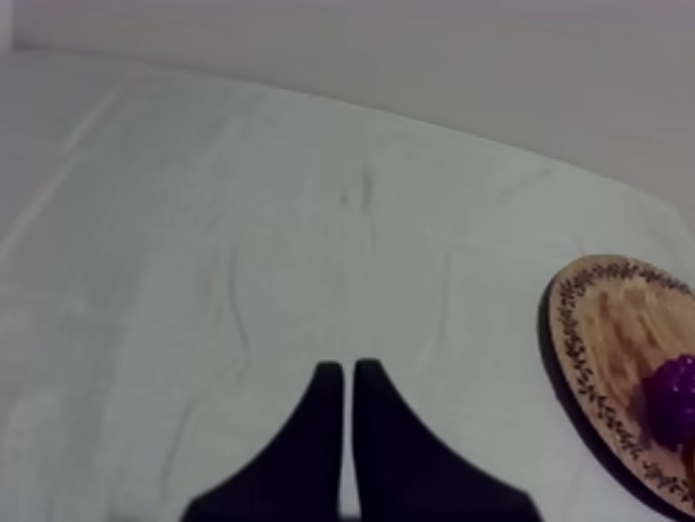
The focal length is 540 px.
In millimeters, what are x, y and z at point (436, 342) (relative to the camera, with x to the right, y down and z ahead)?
(66, 60, 392)

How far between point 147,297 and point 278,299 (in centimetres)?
9.4

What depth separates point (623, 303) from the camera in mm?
479

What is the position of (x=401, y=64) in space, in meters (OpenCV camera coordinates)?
(0.068, -0.244, 0.635)

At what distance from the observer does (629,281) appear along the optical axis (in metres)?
0.508

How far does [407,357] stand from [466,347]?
0.052 metres

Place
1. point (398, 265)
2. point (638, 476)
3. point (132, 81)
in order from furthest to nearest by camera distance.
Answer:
point (132, 81) > point (398, 265) > point (638, 476)

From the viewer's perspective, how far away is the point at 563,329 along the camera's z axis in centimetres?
41.6

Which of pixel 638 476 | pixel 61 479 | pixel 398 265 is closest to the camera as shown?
pixel 61 479

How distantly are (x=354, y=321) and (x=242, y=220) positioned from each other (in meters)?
0.133

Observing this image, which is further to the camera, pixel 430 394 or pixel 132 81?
pixel 132 81

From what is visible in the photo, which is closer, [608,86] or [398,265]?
[398,265]

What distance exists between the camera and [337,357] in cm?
36.1

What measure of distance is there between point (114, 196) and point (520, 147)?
517 millimetres

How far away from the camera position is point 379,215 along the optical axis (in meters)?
0.491

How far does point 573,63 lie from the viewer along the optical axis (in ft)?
2.028

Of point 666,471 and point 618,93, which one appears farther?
point 618,93

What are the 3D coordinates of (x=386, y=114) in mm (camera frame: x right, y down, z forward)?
(49, -185, 660)

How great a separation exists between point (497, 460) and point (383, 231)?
8.89 inches

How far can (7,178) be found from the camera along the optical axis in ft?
1.332

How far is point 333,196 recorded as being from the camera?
19.64 inches

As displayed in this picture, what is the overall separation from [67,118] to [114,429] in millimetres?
363

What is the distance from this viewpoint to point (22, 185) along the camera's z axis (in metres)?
0.405
